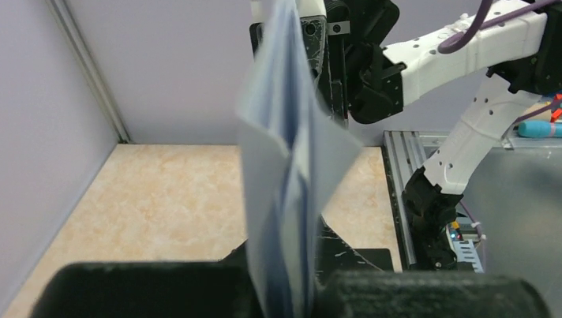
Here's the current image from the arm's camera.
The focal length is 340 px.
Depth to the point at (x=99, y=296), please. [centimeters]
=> 3.3
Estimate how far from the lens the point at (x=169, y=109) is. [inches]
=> 36.3
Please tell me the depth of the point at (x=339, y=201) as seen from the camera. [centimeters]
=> 74.5
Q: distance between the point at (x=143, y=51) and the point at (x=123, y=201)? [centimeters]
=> 35.3
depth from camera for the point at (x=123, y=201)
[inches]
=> 31.3
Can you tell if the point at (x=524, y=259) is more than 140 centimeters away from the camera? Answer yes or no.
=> no
